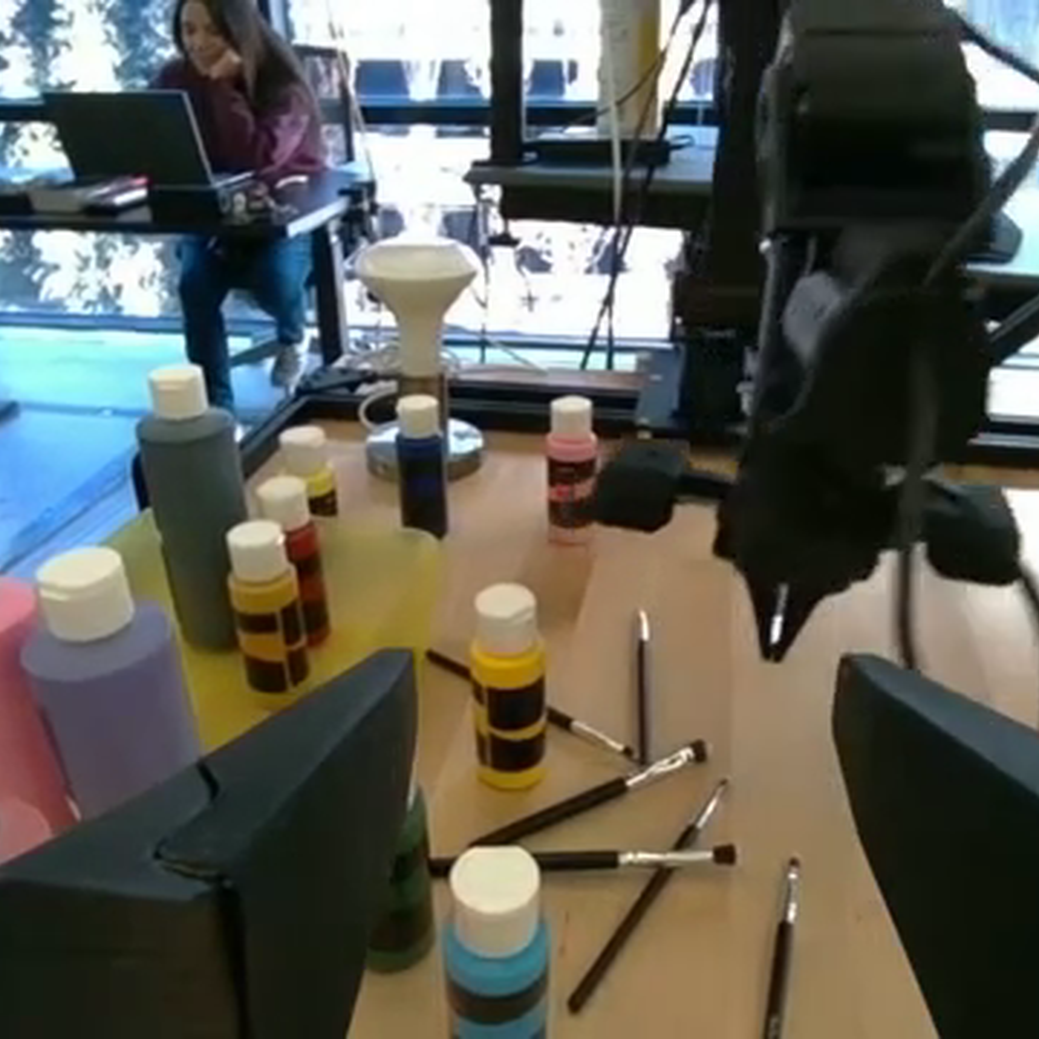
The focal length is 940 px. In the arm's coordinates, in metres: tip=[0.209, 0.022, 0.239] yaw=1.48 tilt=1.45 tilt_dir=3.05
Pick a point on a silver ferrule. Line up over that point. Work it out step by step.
Silver ferrule: pixel (679, 760)
Going straight down, the gripper lands: below the image
Error right in the image ≈ 0.064 m
Error up in the image ≈ 0.271 m
Image right, in the arm's axes = (cos(yaw), sin(yaw)) = (cos(1.48), sin(1.48)) = (0.091, 0.996)
Image up, in the arm's axes = (-sin(yaw), cos(yaw)) = (-0.996, 0.091)
Move = error right × image right + error up × image up = 0.064 × (0.091, 0.996) + 0.271 × (-0.996, 0.091) = (-0.264, 0.088) m
Target = tip + move = (0.209, 0.022) + (-0.264, 0.088) = (-0.055, 0.110) m
Length of the move = √((-0.264)² + 0.088²) = 0.278 m
Already lined up (within 0.02 m)? 0.278 ≥ 0.02, so no
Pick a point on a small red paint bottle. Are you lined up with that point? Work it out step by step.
Small red paint bottle: pixel (281, 492)
Going straight down, the gripper lands: below the image
Error right in the image ≈ -0.148 m
Error up in the image ≈ 0.370 m
Image right, in the arm's axes = (cos(yaw), sin(yaw)) = (cos(1.48), sin(1.48)) = (0.091, 0.996)
Image up, in the arm's axes = (-sin(yaw), cos(yaw)) = (-0.996, 0.091)
Move = error right × image right + error up × image up = -0.148 × (0.091, 0.996) + 0.370 × (-0.996, 0.091) = (-0.382, -0.114) m
Target = tip + move = (0.209, 0.022) + (-0.382, -0.114) = (-0.173, -0.092) m
Length of the move = √((-0.382)² + (-0.114)²) = 0.399 m
Lined up (within 0.02 m)? 0.399 ≥ 0.02, so no
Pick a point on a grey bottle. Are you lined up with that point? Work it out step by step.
Grey bottle: pixel (186, 431)
Going straight down, the gripper lands: below the image
Error right in the image ≈ -0.193 m
Error up in the image ≈ 0.364 m
Image right, in the arm's axes = (cos(yaw), sin(yaw)) = (cos(1.48), sin(1.48)) = (0.091, 0.996)
Image up, in the arm's axes = (-sin(yaw), cos(yaw)) = (-0.996, 0.091)
Move = error right × image right + error up × image up = -0.193 × (0.091, 0.996) + 0.364 × (-0.996, 0.091) = (-0.380, -0.159) m
Target = tip + move = (0.209, 0.022) + (-0.380, -0.159) = (-0.171, -0.137) m
Length of the move = √((-0.380)² + (-0.159)²) = 0.412 m
Lined up (within 0.02 m)? 0.412 ≥ 0.02, so no
